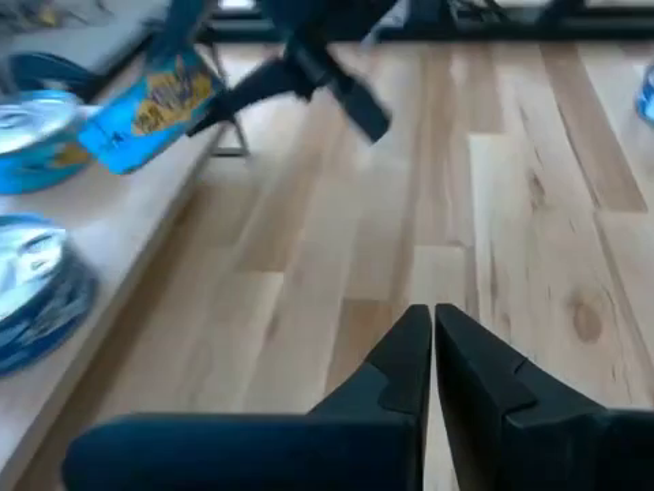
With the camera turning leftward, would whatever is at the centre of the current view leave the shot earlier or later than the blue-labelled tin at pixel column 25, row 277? earlier
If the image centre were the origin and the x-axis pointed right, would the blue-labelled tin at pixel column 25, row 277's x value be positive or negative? negative
